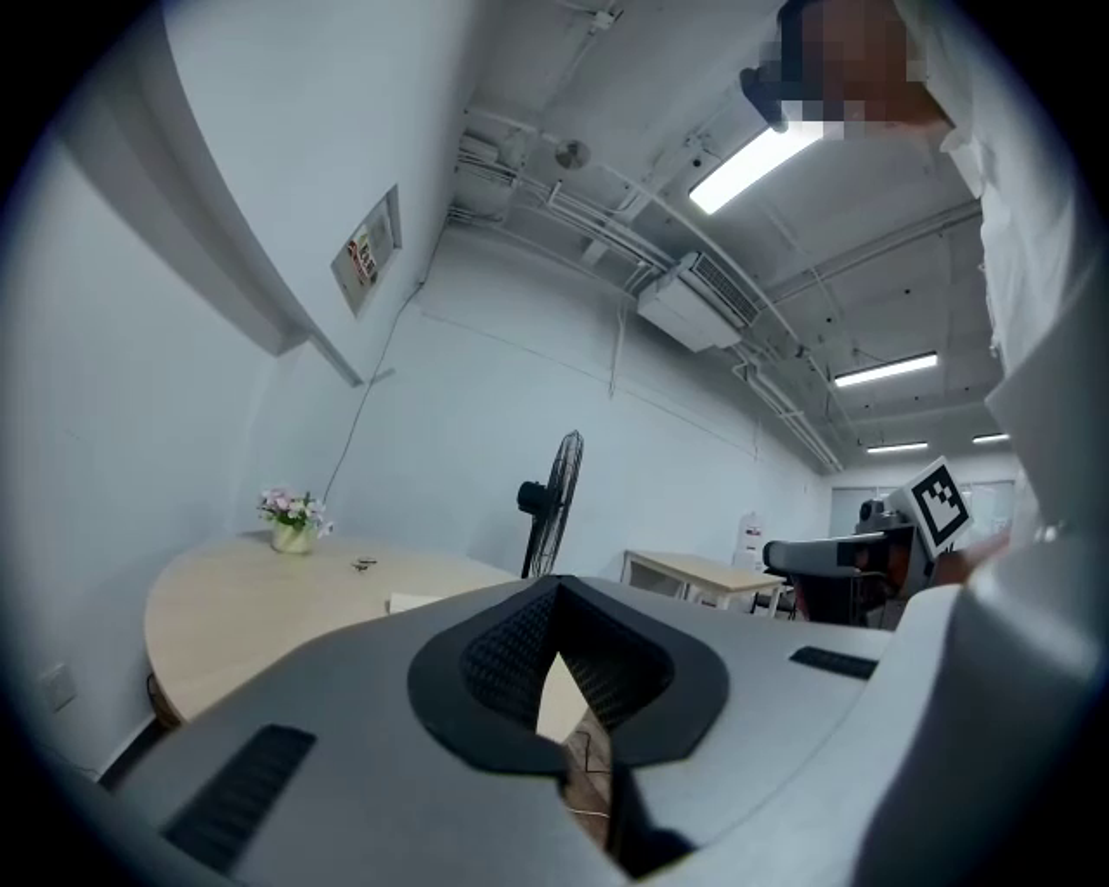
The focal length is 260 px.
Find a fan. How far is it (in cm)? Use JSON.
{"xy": [548, 503], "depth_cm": 135.4}
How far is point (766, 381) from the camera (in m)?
2.56
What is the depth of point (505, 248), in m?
2.00
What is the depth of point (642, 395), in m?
2.45
